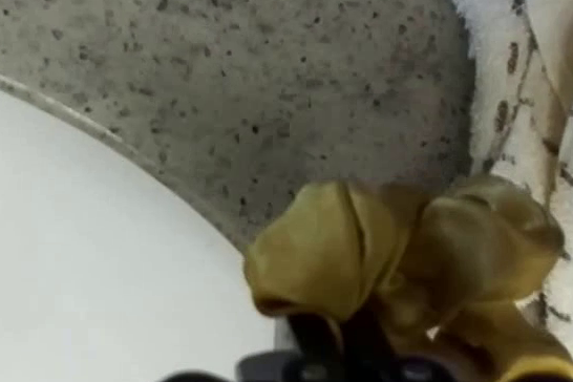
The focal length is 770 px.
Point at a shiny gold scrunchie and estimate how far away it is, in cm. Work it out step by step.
Location: (417, 256)
Edge pixels: (253, 296), (541, 284)
Span in pixels = √((541 - 253)² + (296 - 284)²) = 288 px
Real span ≈ 5.7 cm
Depth = focal length · real span / span in pixels = 770 · 5.7 / 288 = 15.2 cm
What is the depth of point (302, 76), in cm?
25.6
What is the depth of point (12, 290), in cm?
27.9
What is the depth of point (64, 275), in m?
0.276
